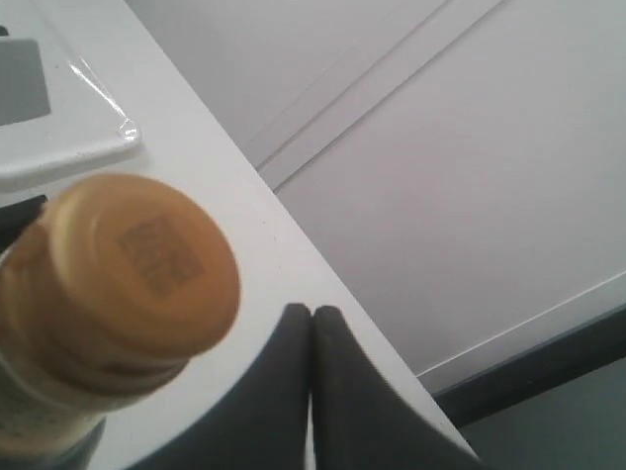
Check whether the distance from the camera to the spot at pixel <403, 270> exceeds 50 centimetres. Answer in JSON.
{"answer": true}
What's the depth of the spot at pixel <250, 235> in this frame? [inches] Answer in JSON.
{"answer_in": 21.9}
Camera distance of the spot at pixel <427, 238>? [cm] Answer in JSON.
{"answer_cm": 100.1}
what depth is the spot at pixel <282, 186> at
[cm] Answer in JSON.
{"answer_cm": 108.4}
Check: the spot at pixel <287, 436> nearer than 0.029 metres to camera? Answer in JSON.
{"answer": false}
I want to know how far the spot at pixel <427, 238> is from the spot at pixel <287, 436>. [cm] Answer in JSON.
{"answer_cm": 96.5}
